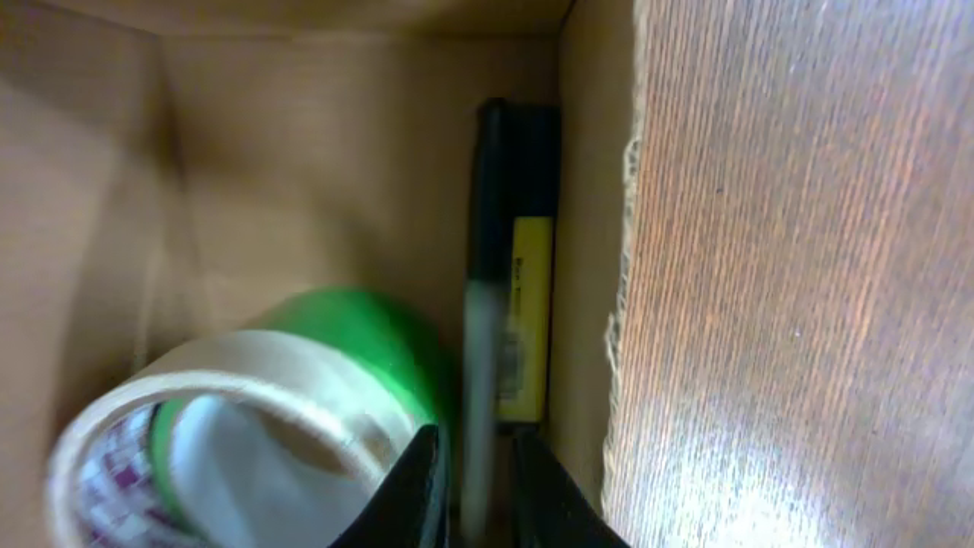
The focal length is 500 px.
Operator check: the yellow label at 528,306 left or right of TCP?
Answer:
My answer: right.
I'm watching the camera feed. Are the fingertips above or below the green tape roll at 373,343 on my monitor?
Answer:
In the shot, the fingertips are below the green tape roll at 373,343.
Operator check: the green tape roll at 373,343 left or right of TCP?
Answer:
My answer: left.
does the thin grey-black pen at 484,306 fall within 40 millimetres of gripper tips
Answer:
no
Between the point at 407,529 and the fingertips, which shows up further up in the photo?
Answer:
In the photo, the fingertips appear further up.
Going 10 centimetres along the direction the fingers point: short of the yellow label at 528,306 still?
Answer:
no
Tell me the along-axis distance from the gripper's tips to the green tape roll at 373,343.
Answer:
Something like 0.053 metres.
